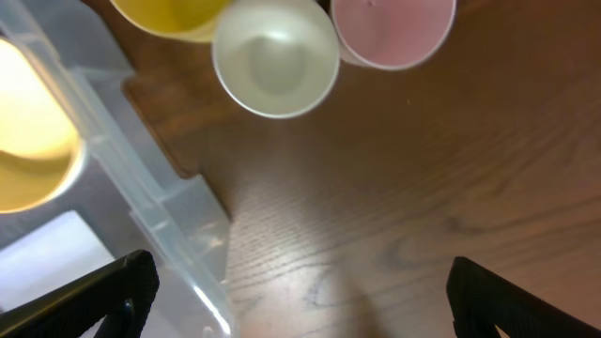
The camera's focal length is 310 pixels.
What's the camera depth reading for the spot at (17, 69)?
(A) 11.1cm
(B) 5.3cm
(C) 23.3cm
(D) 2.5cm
(C)

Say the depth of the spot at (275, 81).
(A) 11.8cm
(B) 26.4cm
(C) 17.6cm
(B)

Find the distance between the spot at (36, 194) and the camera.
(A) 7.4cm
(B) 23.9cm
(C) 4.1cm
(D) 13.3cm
(B)

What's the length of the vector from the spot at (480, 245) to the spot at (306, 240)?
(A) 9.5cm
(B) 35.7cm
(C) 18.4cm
(C)

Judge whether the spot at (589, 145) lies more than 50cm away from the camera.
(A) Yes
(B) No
(B)

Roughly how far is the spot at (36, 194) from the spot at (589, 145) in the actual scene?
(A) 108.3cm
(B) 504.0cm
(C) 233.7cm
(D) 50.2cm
(D)

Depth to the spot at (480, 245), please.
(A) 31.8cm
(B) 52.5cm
(A)

